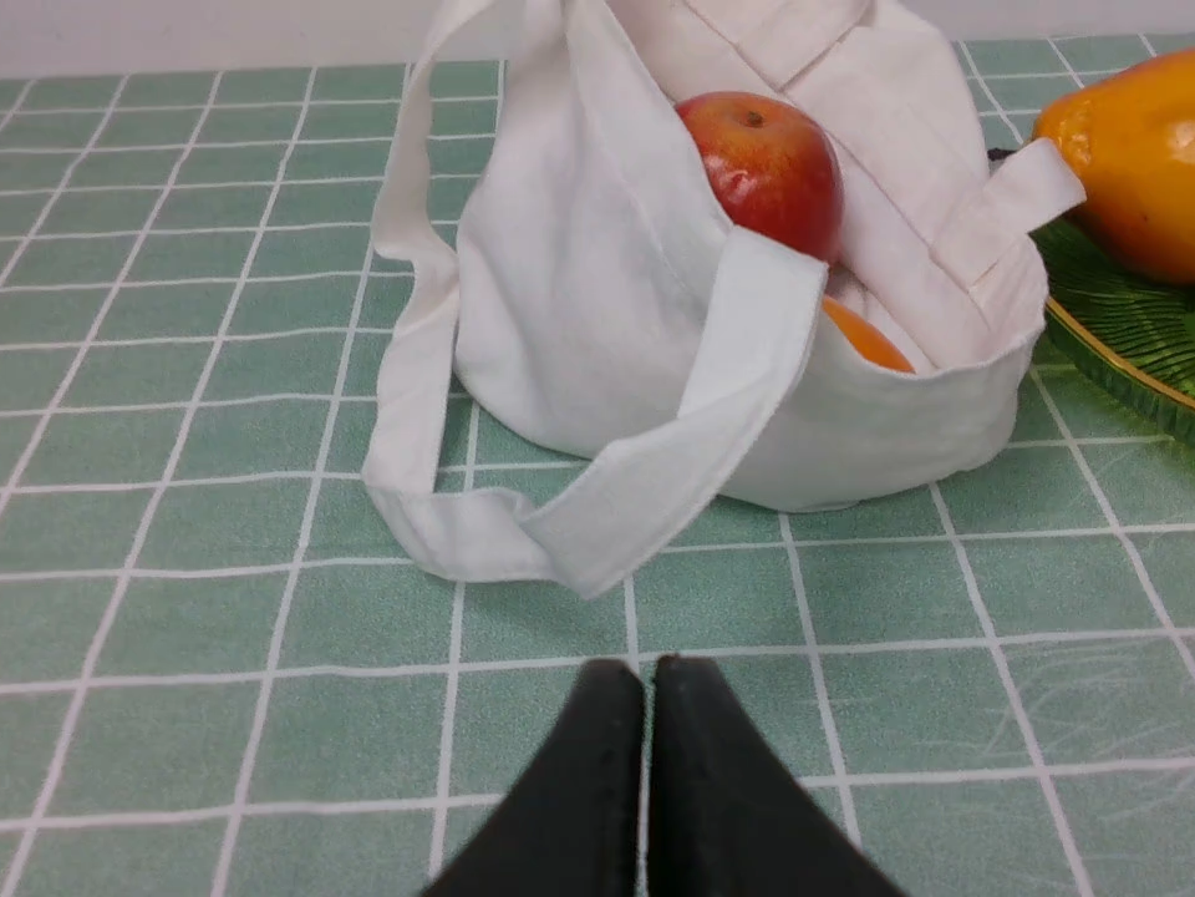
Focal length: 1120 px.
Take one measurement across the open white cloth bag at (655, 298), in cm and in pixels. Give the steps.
True span ≈ 20.0 cm
Opposite edges: (410, 298), (1047, 298)
Span in the image = 1047 - 410 = 637 px
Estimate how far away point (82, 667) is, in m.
0.293
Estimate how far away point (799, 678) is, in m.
0.287
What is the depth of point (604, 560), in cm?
23.5
